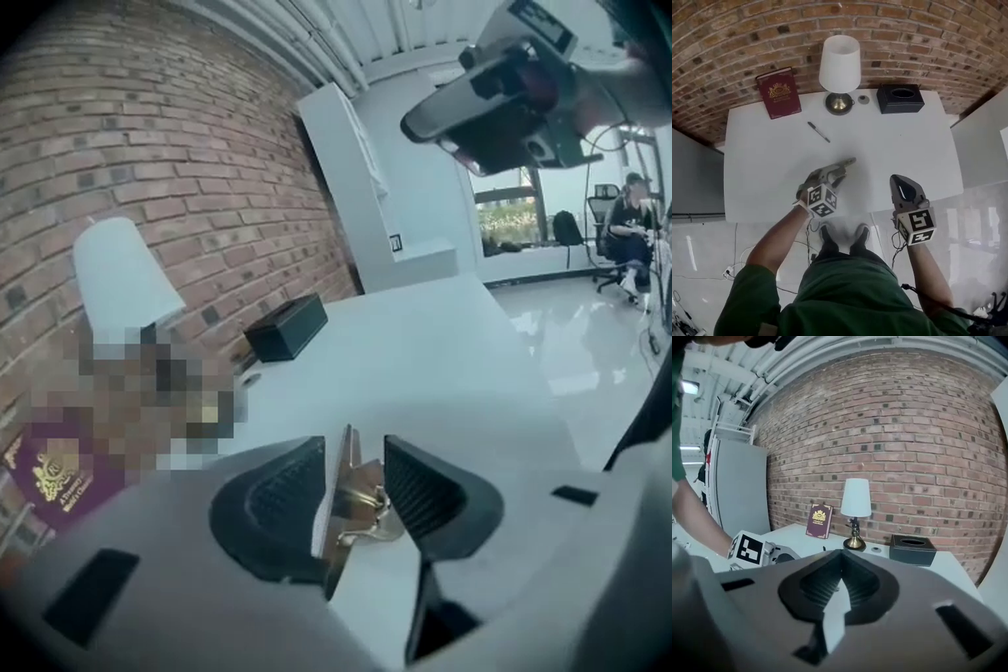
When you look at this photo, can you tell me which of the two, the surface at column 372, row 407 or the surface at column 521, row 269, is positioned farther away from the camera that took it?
surface at column 521, row 269
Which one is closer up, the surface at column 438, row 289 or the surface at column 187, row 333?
surface at column 187, row 333
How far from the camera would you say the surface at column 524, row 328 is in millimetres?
1223
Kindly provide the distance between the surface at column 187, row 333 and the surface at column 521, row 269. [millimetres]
2847
